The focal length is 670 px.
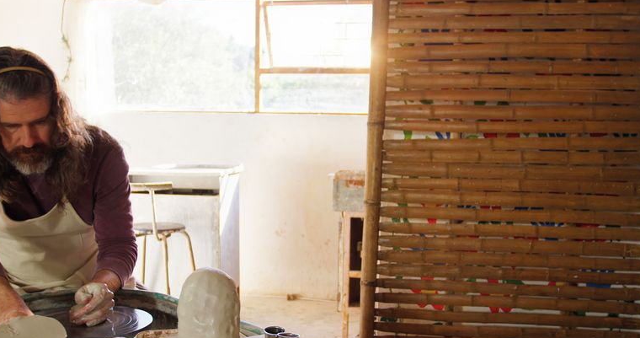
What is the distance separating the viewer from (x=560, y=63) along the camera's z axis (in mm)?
2366

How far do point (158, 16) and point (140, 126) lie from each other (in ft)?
2.92

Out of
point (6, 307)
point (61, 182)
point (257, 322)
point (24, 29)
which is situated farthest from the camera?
point (24, 29)

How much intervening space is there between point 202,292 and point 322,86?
3.95 m

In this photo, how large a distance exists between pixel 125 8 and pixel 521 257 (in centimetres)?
416

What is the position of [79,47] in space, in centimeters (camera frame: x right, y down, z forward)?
(-191, -96, 540)

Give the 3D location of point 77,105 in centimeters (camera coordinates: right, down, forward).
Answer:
(-194, -50, 542)

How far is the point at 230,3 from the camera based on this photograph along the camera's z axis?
5.31 m

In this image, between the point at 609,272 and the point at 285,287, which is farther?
the point at 285,287

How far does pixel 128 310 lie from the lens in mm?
1989

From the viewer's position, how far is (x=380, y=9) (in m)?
2.41

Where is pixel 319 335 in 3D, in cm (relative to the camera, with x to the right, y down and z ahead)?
(0, 108, 432)

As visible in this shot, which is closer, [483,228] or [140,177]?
[483,228]

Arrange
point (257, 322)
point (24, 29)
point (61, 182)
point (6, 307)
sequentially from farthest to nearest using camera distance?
point (24, 29) → point (257, 322) → point (61, 182) → point (6, 307)

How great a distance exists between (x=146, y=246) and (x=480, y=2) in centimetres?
301

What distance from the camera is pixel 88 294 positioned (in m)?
1.88

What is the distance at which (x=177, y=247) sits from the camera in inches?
179

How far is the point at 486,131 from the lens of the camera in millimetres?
2401

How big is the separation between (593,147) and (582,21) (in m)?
0.44

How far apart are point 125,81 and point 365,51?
2015mm

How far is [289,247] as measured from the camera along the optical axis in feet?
17.3

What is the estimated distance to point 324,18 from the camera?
5.19m
